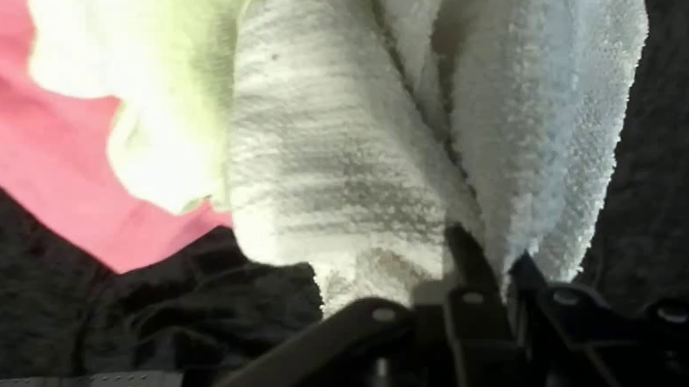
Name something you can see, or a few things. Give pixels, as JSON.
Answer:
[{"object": "yellow cloth", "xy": [137, 39]}]

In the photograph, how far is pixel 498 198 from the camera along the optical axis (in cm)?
14.3

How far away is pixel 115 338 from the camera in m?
0.588

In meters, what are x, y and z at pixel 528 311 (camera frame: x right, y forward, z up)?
(0.038, 0.130, -0.024)

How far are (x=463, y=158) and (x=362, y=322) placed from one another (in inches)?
2.10

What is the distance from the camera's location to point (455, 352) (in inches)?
3.97

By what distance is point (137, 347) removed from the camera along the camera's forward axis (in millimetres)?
593

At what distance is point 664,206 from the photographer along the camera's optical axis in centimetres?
47.6

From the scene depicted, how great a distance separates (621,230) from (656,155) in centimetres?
7.6

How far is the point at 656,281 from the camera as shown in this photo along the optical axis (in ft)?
1.753

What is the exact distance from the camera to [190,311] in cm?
56.1

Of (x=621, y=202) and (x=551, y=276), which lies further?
(x=621, y=202)

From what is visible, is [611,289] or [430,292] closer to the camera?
[430,292]

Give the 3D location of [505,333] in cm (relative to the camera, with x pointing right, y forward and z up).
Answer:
(2.8, 11.2, -2.5)

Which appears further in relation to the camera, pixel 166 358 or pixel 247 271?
pixel 166 358

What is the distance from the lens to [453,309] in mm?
123

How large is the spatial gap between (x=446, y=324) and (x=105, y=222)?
313mm

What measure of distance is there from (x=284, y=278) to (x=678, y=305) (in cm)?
42.9
